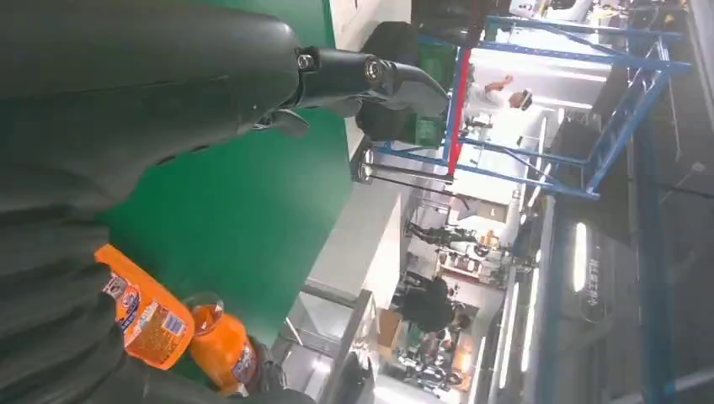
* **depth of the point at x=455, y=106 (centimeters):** 235.1
